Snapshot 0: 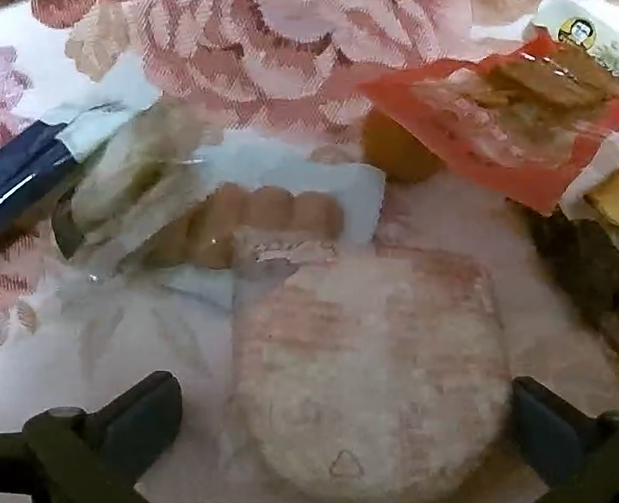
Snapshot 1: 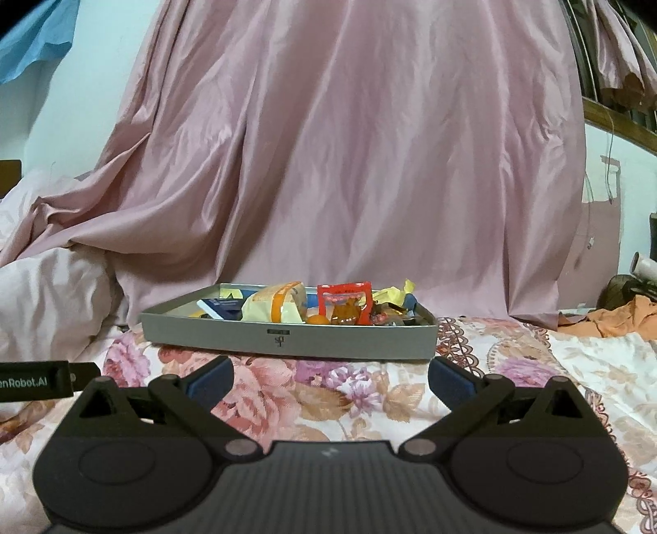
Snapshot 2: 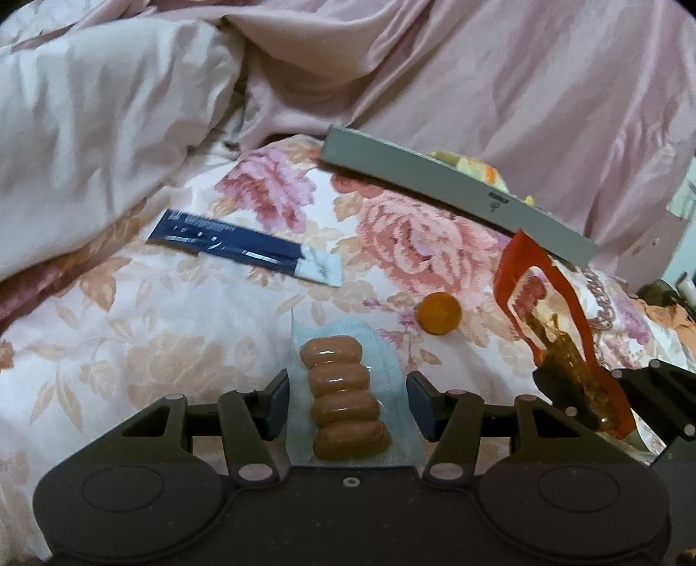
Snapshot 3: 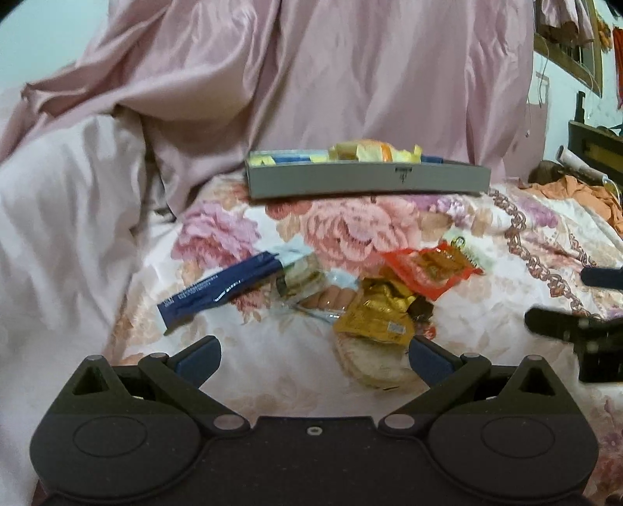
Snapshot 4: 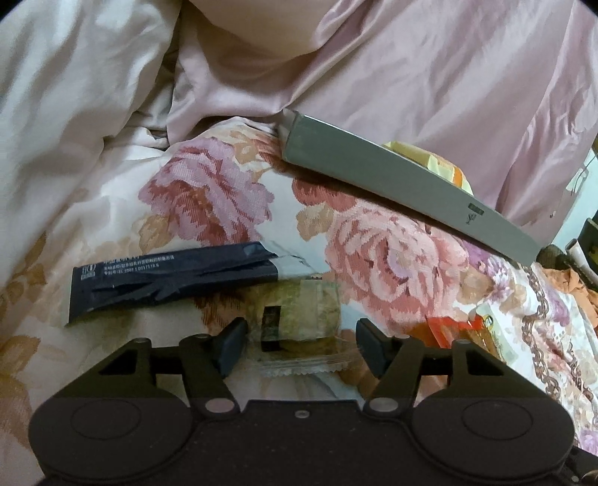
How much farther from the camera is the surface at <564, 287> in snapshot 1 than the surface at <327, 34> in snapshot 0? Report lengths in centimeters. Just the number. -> 39.3
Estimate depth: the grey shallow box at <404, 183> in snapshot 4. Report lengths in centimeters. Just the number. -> 21.0
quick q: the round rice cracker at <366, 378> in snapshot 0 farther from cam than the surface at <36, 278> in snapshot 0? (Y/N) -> N
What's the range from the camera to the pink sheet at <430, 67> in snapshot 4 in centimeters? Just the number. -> 40.5
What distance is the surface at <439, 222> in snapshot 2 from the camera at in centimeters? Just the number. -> 31.3
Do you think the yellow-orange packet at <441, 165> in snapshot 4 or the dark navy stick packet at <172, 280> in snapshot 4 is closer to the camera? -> dark navy stick packet
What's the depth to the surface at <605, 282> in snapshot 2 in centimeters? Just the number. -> 37.0
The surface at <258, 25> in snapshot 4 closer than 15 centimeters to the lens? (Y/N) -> N
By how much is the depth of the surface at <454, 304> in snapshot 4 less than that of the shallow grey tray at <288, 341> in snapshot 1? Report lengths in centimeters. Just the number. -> 5.5
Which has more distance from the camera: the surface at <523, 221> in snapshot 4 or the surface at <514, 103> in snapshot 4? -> surface at <523, 221> in snapshot 4
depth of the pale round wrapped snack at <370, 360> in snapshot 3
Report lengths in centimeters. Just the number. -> 20.6
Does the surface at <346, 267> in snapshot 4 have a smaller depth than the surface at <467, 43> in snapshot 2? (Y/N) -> Y
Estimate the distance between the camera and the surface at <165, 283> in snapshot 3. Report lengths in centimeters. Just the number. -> 29.5
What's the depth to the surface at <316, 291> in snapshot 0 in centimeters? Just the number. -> 14.9
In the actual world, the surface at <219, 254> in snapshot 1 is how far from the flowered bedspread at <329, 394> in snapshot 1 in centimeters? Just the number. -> 35.7
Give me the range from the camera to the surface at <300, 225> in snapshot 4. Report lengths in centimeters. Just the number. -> 21.6
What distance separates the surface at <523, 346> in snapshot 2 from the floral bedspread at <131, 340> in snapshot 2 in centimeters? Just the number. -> 33.0
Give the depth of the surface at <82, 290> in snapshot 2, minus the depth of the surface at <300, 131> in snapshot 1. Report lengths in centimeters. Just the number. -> -41.9
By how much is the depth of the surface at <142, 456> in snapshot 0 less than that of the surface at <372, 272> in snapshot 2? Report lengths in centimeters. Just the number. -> 17.6
